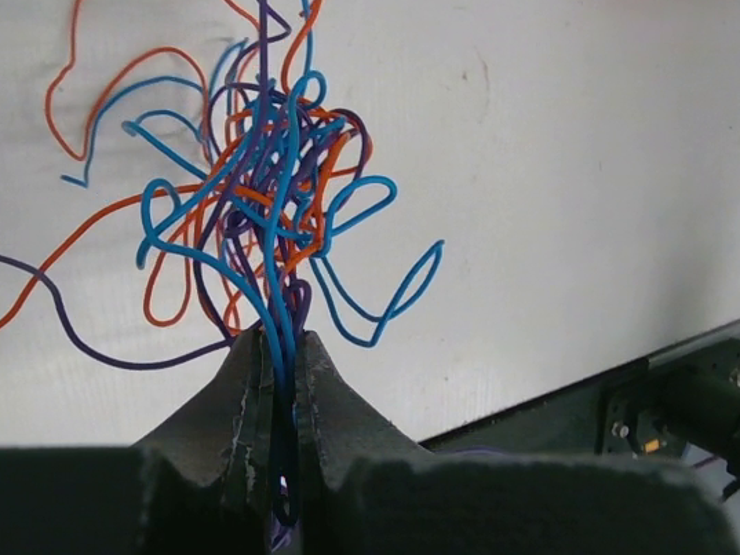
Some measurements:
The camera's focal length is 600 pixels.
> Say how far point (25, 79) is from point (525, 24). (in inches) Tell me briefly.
approx 11.2 in
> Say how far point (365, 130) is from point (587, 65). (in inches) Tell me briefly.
approx 7.0 in
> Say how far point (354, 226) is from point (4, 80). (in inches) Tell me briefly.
approx 7.4 in
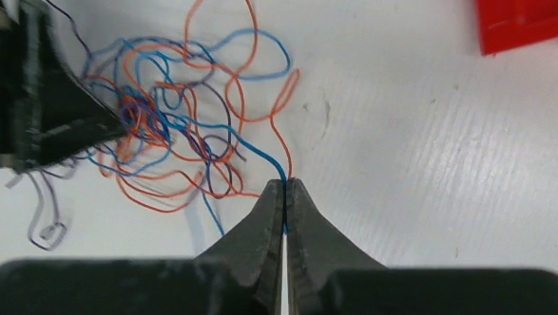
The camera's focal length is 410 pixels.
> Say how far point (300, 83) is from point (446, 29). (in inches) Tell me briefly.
approx 4.0 in
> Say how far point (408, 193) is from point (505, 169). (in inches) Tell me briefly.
approx 2.5 in
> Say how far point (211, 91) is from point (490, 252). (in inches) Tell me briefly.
approx 8.8 in
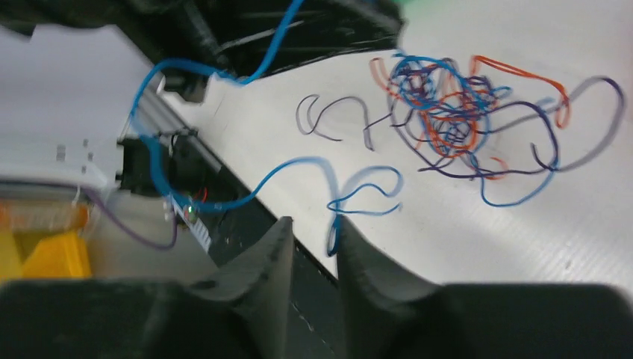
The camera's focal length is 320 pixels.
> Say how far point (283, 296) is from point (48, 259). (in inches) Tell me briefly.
approx 35.3 in
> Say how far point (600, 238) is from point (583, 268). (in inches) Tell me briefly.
approx 1.1 in
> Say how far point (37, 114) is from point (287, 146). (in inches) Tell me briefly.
approx 21.5 in
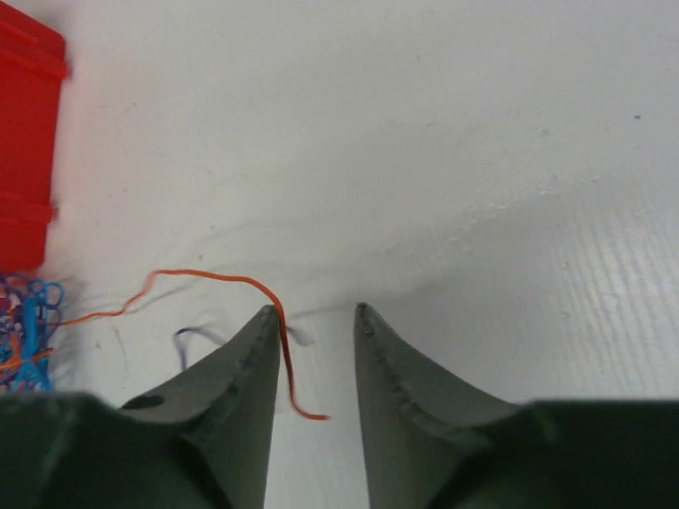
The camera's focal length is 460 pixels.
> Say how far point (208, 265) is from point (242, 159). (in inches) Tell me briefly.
approx 2.3 in
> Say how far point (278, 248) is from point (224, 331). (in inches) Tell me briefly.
approx 2.0 in
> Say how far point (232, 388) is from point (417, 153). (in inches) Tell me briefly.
approx 5.7 in
